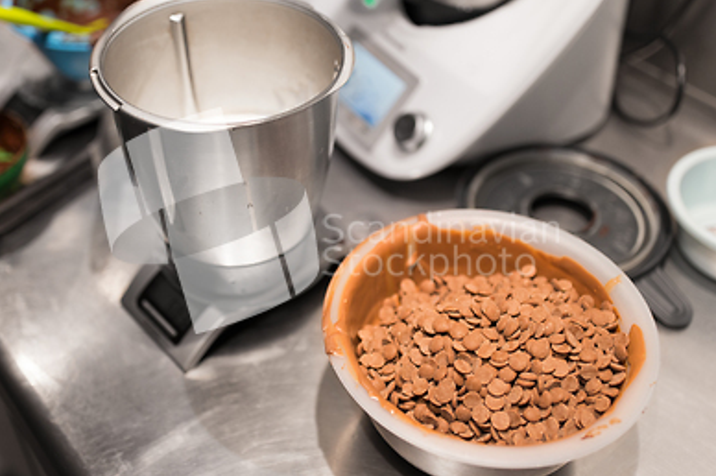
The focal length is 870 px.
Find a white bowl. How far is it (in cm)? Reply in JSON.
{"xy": [475, 454], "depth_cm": 46.9}
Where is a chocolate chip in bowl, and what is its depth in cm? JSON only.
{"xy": [489, 344], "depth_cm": 52.4}
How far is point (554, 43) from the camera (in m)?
0.64
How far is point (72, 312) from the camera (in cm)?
64.9
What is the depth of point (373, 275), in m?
0.56
